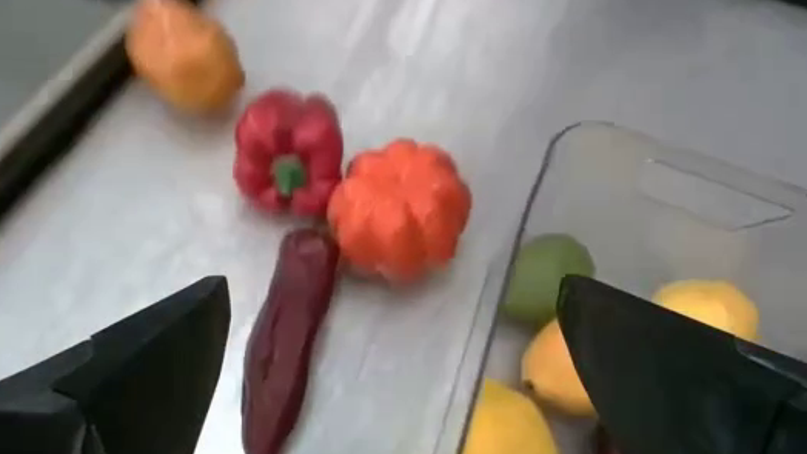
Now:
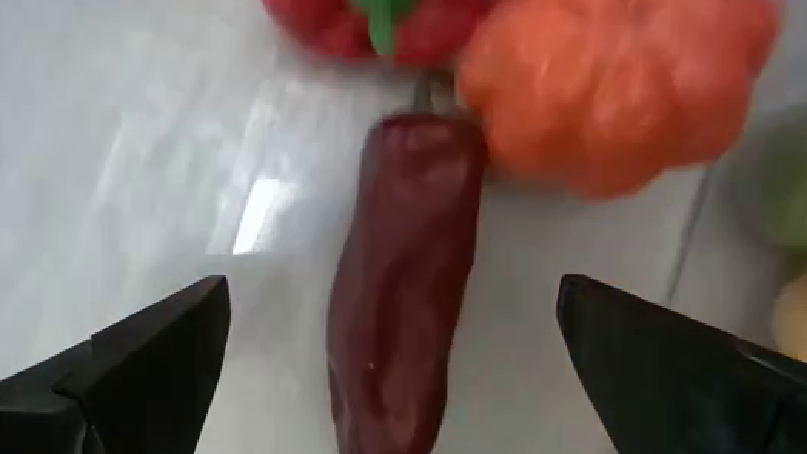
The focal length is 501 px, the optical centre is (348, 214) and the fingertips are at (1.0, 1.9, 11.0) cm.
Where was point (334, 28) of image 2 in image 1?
[266, 192]
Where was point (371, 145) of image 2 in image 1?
[282, 249]
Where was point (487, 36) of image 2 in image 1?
[336, 192]
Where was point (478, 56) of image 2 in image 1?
[333, 202]
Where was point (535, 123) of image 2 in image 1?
[355, 229]
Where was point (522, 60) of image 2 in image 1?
[349, 200]
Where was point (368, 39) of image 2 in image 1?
[283, 197]
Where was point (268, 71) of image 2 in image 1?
[234, 219]
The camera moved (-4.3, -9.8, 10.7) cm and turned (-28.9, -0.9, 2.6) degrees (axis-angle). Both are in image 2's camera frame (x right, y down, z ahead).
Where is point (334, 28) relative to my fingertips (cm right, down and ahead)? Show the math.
In image 1: (266, 192)
Lens distortion: small
With the camera's turn undone = (266, 192) rotated by (28.9, 0.9, -2.6) degrees = (254, -87)
Disparity in y = -87 − 28 = -115 px
Pixels from centre = -87 − 214 = -301 px
Depth = (focal length × move down − pixels from centre × move ahead) ÷ disparity = (501 × (-9.8) − (-301) × 10.7) ÷ (-115) = (-4909.8 − (-3220.7)) ÷ (-115) = -1689.1 ÷ (-115) = 14.7 cm
Right of the camera = (x − centre x) × depth ÷ focal length = (334 − 348) × 14.7 ÷ 501 = -0.4 cm
Down from the camera = (y − centre y) × depth ÷ focal length = (28 − 214) × 14.7 ÷ 501 = -5.5 cm
From the fingertips = (right, down, depth) − fingertips = (-0.4, -5.5, 14.7) − (1.0, 1.9, 11.0) = (-1.4, -7.4, 3.7) cm
Between the fingers? no
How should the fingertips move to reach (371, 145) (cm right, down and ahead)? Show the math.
In image 1: (282, 249)
Lens distortion: small
With the camera's turn undone = (282, 249) rotated by (28.9, 0.9, -2.6) degrees = (280, -15)
Disparity in y = -15 − 145 = -160 px
Pixels from centre = -15 − 214 = -229 px
Depth = (focal length × move down − pixels from centre × move ahead) ÷ disparity = (501 × (-9.8) − (-229) × 10.7) ÷ (-160) = (-4909.8 − (-2450.3)) ÷ (-160) = -2459.5 ÷ (-160) = 15.4 cm
Right of the camera = (x − centre x) × depth ÷ focal length = (371 − 348) × 15.4 ÷ 501 = 0.7 cm
Down from the camera = (y − centre y) × depth ÷ focal length = (145 − 214) × 15.4 ÷ 501 = -2.1 cm
From the fingertips = (right, down, depth) − fingertips = (0.7, -2.1, 15.4) − (1.0, 1.9, 11.0) = (-0.3, -4.0, 4.4) cm
Between the fingers? no
